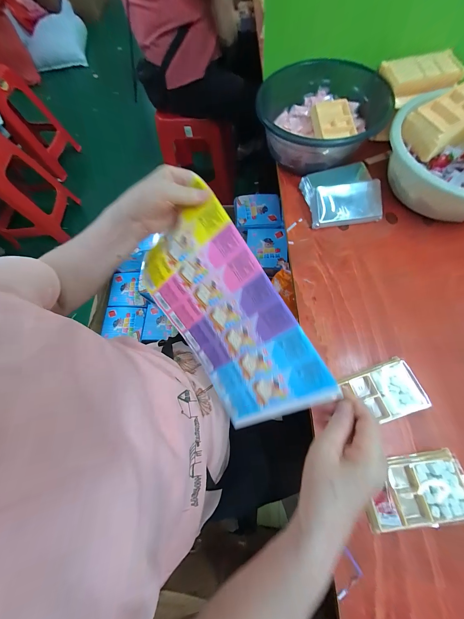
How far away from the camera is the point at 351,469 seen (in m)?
0.201

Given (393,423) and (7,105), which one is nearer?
(393,423)

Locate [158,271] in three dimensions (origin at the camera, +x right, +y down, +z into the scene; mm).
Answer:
(-117, -60, 342)

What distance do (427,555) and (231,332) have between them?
37.5 cm

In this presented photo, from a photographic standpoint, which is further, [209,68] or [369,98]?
[209,68]

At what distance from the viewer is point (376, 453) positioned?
203 mm

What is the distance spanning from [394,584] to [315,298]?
39.6 cm

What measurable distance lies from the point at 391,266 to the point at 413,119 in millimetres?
279

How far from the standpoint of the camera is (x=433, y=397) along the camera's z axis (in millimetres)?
334

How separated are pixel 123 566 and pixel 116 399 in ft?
0.425

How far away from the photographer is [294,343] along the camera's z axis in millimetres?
265

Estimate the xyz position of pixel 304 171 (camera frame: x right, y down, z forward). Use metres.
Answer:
(0.163, -0.310, 0.485)

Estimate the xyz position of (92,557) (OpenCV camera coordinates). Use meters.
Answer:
(-0.101, 0.179, 0.156)

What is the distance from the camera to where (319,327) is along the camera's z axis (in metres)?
0.385

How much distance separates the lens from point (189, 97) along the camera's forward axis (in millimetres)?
878

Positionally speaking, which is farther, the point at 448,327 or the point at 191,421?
the point at 448,327

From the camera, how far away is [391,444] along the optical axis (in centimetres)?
31.7

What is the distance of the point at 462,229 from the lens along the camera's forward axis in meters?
0.423

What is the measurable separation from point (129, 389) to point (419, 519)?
1.351 ft

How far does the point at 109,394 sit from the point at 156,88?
1185 mm

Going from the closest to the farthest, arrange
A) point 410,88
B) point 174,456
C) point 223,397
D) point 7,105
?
point 174,456, point 223,397, point 410,88, point 7,105

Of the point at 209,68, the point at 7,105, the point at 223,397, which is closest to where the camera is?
the point at 223,397

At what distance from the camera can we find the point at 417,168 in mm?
378
